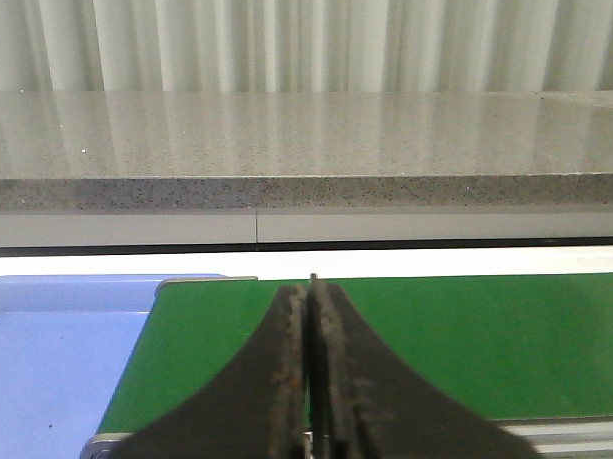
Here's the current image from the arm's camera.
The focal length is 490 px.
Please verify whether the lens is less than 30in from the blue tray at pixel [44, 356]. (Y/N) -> Y.
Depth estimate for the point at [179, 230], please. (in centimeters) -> About 58.2cm.
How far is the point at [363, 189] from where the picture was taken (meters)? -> About 0.560m.
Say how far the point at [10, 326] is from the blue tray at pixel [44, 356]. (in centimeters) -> About 6.4cm.
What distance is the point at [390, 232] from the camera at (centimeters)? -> About 59.2cm.
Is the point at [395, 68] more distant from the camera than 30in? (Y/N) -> Y.
